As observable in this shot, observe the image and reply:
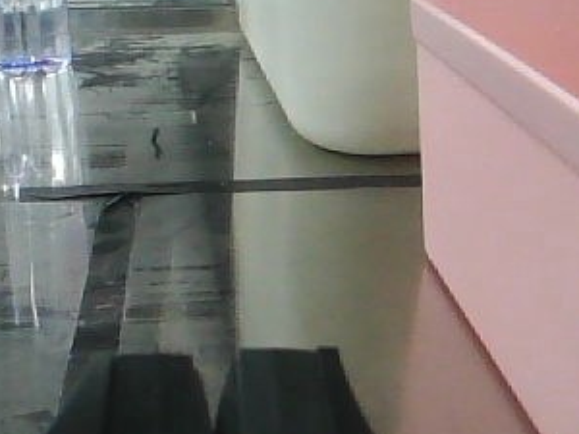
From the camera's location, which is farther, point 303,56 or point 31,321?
point 303,56

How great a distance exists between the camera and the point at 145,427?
0.096 meters

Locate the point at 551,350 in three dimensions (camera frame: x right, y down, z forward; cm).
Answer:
(6.7, 3.4, 25.3)

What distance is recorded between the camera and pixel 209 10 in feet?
2.761

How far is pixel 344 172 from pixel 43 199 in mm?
144

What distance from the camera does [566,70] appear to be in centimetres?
36.2

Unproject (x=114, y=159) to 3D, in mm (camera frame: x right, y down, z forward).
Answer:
(-89, -30, 484)

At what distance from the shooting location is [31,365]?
299 mm

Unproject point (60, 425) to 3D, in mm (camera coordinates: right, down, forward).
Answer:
(-23, 21, 94)

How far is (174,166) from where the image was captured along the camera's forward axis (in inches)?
18.50

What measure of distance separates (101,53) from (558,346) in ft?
1.688

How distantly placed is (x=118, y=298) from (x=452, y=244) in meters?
0.120

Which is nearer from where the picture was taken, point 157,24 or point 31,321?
point 31,321

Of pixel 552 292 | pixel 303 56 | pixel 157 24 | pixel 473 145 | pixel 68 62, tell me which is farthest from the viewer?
pixel 157 24

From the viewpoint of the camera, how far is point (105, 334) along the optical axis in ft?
1.049

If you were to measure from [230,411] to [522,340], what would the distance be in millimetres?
194

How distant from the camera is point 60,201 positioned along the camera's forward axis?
431mm

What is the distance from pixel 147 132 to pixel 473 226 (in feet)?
0.855

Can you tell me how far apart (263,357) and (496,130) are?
0.599 feet

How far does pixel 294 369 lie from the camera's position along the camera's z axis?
0.103 meters

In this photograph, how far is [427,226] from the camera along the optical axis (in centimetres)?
36.8

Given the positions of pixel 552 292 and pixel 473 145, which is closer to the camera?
pixel 552 292

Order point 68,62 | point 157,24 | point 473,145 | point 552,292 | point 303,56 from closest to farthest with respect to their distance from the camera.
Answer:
point 552,292 → point 473,145 → point 303,56 → point 68,62 → point 157,24
